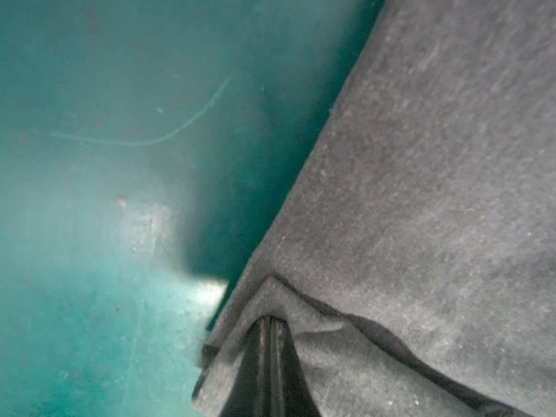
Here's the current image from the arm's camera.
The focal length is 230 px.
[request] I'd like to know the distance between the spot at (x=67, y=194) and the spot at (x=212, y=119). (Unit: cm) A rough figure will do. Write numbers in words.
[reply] Six centimetres
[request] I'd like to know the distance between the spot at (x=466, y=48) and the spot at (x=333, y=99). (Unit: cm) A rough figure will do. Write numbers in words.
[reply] Four centimetres
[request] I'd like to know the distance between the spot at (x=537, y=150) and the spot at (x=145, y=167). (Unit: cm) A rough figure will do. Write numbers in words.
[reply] Twelve centimetres
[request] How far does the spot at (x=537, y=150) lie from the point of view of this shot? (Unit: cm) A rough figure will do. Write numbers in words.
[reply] Seven centimetres
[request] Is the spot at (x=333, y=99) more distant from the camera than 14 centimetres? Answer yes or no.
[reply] No
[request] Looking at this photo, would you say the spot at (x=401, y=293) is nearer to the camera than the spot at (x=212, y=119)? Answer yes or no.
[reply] No
